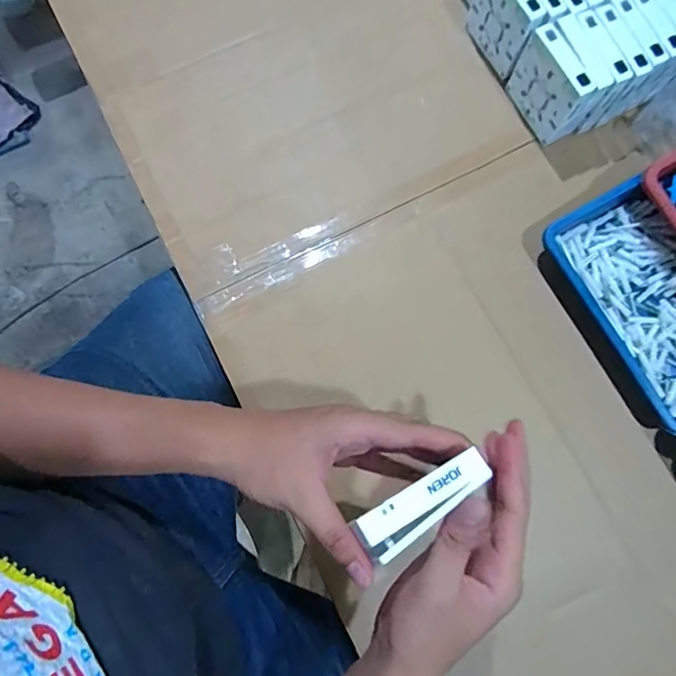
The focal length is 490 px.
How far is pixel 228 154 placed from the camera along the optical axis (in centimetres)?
56.1

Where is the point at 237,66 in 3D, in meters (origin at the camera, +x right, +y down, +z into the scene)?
(-0.118, -0.320, 0.579)

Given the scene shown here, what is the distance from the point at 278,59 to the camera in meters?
0.589

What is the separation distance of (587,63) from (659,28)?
8.5 centimetres

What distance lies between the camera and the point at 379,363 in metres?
0.493

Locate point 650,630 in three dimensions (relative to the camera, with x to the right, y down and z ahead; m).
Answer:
(0.290, 0.271, 0.456)

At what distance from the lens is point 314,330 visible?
50.1 cm

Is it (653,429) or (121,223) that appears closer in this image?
(653,429)

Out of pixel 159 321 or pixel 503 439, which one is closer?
pixel 503 439

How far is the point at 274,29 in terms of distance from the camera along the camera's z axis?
1.950 ft

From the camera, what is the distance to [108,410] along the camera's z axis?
339mm

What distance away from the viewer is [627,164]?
0.556 meters

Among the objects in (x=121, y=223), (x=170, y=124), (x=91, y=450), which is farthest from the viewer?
(x=121, y=223)

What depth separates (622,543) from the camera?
1.546 ft

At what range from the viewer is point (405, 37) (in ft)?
1.931

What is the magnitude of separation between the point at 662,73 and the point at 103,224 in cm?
123.9

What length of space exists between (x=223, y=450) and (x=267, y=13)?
540 millimetres

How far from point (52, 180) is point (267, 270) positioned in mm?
1100

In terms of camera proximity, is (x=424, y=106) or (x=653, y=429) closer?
(x=653, y=429)

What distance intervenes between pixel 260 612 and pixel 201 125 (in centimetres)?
51.0

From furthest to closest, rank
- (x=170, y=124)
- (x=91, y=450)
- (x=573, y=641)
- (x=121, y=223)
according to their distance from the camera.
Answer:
(x=121, y=223) → (x=170, y=124) → (x=573, y=641) → (x=91, y=450)

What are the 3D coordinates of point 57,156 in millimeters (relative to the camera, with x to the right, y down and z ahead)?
(-760, -492, 1333)

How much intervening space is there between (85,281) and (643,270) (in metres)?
1.232
